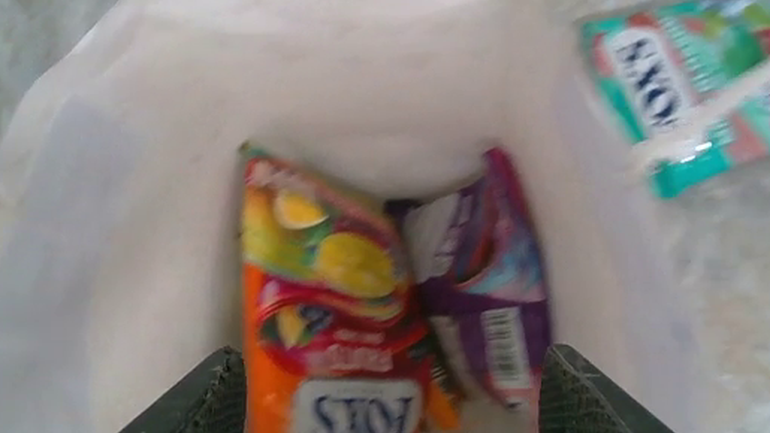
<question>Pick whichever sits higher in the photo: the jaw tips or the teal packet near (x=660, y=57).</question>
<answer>the teal packet near (x=660, y=57)</answer>
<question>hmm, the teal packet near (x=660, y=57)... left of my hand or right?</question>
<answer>right</answer>
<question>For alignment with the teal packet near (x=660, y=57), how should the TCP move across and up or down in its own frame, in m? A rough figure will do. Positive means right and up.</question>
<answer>0.18, -0.04</answer>
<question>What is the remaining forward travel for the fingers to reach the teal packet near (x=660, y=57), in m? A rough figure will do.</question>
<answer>0.31</answer>
